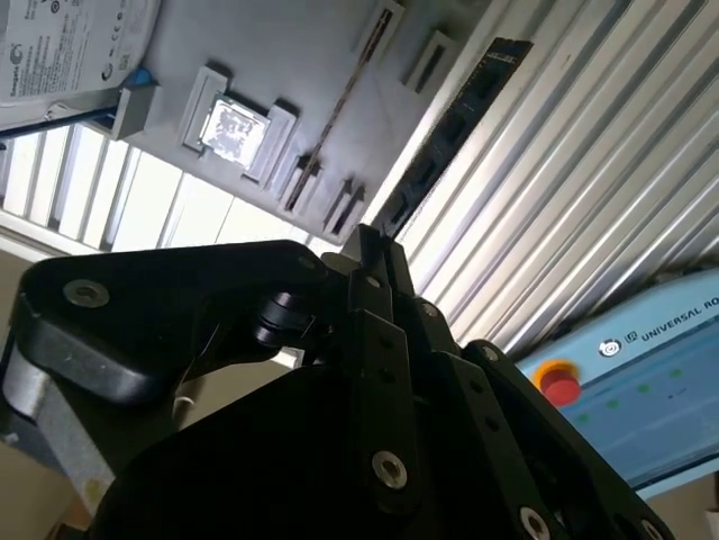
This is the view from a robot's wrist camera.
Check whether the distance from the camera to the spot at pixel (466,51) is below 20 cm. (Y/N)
N
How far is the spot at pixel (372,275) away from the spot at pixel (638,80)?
27.8 cm
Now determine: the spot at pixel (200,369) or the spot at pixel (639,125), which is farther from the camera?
The spot at pixel (639,125)
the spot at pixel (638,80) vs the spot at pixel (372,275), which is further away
The spot at pixel (638,80)
